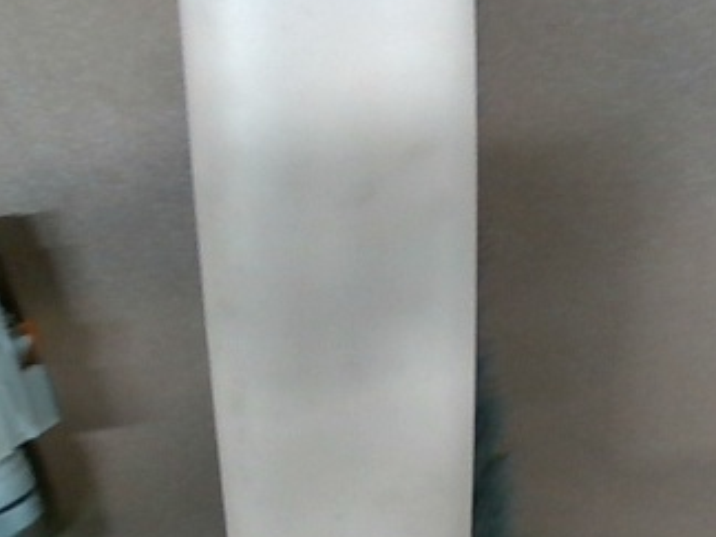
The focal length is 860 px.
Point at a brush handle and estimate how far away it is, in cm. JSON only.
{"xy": [325, 3], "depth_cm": 9.8}
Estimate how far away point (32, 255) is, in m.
0.184
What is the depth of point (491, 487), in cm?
18.0
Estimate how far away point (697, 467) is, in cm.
17.1
